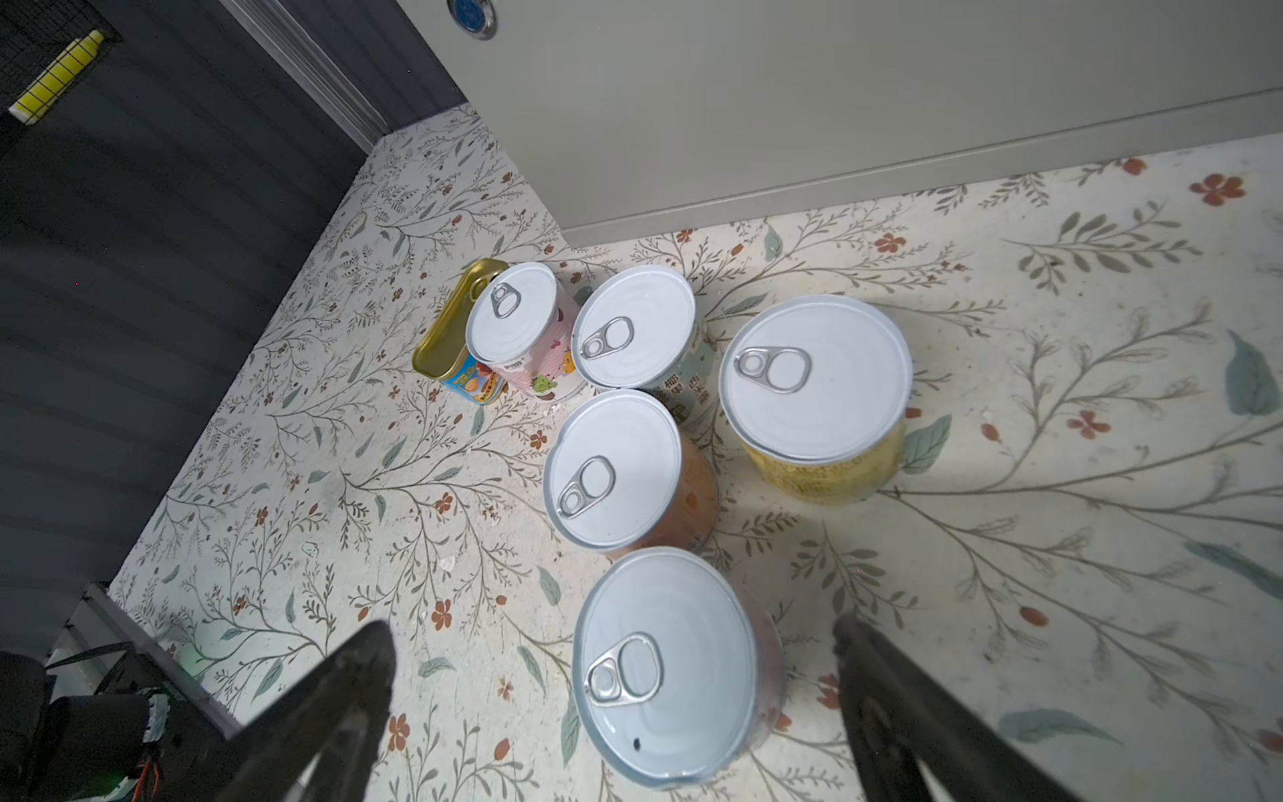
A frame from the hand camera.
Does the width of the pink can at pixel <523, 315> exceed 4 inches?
No
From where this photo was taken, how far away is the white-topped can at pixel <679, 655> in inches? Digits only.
6.6
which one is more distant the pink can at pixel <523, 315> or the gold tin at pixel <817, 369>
pink can
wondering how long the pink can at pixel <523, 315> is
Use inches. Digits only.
3.7
